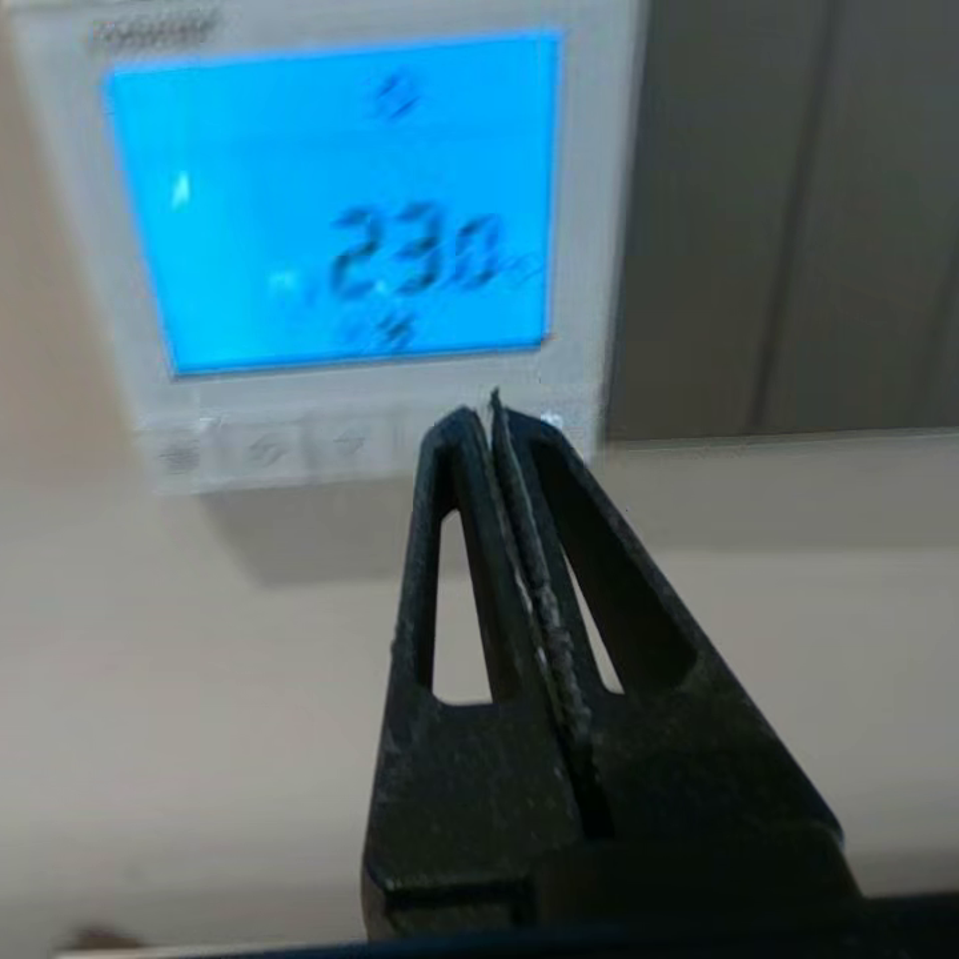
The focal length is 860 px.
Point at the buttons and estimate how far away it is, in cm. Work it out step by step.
Location: (264, 450)
Edges: (224, 455), (303, 450)
Size in pixels = sqrt((303 - 224)^2 + (455 - 450)^2) = 79 px
Actual size: about 1.4 cm
Depth = focal length * actual size / size in pixels = 860 * 1.4 / 79 = 15.2 cm
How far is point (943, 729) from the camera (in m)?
0.237
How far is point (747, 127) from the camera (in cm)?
12.7
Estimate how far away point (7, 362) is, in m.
0.166
